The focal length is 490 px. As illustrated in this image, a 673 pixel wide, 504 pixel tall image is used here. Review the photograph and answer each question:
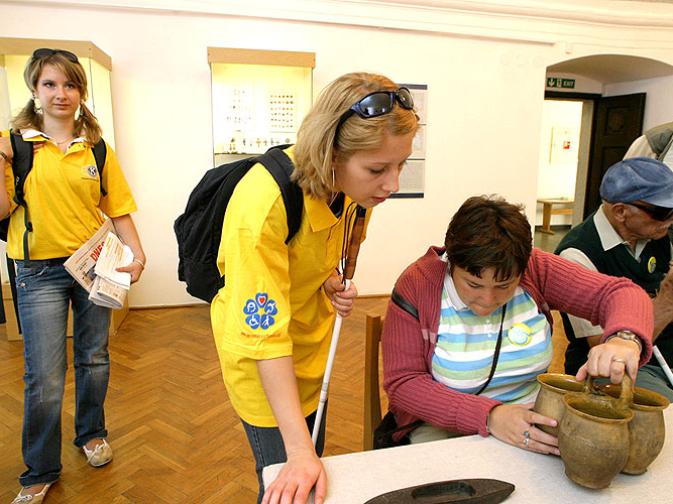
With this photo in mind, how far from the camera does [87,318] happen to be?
2.15 metres

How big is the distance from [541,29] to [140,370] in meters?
5.27

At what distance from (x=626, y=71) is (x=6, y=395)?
7549 mm

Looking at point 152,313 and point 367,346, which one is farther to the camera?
point 152,313

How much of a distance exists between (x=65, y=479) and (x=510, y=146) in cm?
514

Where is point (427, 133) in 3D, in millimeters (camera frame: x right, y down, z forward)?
(979, -1276, 5302)

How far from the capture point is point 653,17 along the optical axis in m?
5.73

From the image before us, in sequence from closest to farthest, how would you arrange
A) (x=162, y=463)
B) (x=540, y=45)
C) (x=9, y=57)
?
(x=162, y=463), (x=9, y=57), (x=540, y=45)

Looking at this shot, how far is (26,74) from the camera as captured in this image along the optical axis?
198cm

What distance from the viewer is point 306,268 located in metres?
1.20

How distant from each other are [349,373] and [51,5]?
3890mm

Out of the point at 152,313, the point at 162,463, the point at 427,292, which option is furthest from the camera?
the point at 152,313

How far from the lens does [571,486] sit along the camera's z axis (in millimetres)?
950

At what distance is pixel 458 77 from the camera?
527cm

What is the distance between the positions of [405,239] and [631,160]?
147 inches

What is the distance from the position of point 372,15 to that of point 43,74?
3685mm

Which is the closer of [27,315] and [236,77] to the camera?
[27,315]

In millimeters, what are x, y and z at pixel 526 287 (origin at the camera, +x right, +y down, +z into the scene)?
(555, 105, 1433)

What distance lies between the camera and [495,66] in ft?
17.6

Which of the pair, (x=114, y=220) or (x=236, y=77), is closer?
(x=114, y=220)

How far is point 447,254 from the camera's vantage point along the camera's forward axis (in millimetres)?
1384

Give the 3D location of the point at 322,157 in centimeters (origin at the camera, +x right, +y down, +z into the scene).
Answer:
(-3, -19, 101)

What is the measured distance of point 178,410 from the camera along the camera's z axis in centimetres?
285
